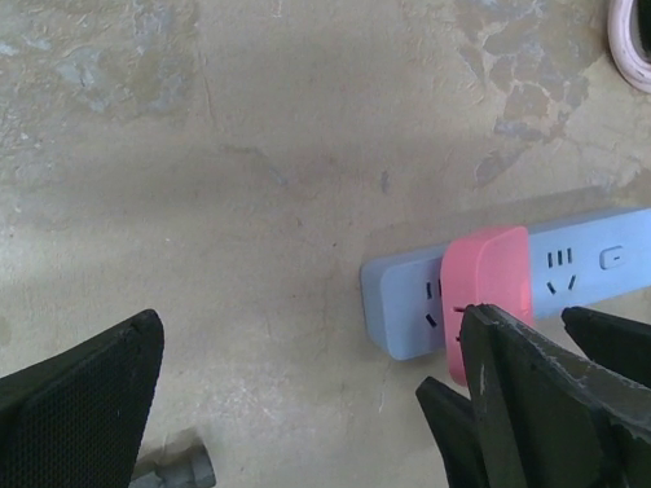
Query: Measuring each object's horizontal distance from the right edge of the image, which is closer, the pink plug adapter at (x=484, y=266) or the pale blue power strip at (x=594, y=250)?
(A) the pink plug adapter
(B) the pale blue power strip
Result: B
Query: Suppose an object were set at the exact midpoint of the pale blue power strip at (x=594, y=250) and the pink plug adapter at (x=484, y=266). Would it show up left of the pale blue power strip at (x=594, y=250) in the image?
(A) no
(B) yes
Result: B
